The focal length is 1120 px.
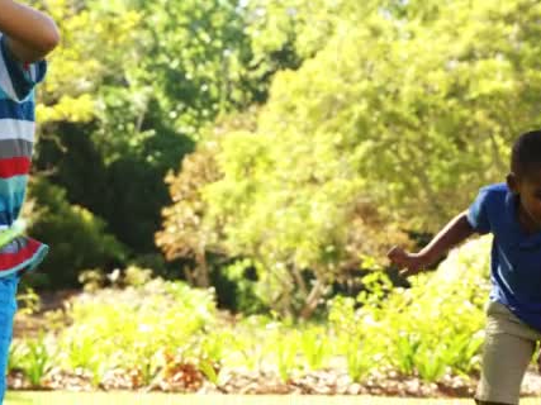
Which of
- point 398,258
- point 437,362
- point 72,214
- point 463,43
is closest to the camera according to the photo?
point 398,258

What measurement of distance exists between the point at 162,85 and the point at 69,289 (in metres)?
12.4

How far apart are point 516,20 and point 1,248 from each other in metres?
18.3

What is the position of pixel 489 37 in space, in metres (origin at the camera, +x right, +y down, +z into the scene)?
(3.82, -2.88, 19.39)

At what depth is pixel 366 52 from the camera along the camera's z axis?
769 inches

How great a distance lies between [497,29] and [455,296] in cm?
1199

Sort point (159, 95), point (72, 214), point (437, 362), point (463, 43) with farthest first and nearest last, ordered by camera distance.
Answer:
1. point (159, 95)
2. point (72, 214)
3. point (463, 43)
4. point (437, 362)

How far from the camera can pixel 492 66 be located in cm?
1917

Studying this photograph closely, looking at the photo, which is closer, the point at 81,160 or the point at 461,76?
the point at 461,76

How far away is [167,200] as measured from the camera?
26.6 meters

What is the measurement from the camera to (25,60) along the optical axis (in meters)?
2.45

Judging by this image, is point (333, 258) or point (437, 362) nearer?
point (437, 362)

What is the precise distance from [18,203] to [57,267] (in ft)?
71.2

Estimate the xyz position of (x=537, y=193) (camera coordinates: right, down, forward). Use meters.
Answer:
(0.88, -0.03, 3.66)

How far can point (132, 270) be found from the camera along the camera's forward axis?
1793 cm

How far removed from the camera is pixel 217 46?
115ft

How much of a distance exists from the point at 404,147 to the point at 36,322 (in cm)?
710

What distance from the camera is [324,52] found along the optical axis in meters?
19.7

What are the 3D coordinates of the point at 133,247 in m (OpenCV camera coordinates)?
(-3.23, 1.06, 26.64)

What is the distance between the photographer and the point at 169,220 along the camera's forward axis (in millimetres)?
23200

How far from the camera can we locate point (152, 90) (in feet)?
113

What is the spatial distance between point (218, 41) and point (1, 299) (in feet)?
109

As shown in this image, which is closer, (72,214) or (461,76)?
(461,76)
